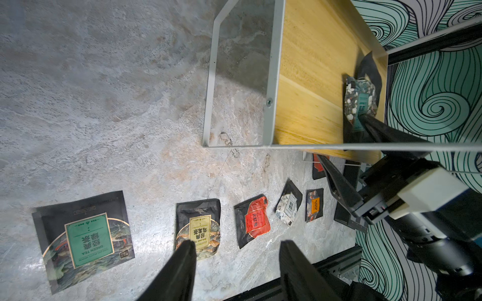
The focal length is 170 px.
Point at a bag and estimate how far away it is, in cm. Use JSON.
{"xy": [198, 214], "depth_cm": 28.0}
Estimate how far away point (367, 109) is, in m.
0.236
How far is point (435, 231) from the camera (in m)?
0.206
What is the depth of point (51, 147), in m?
0.183
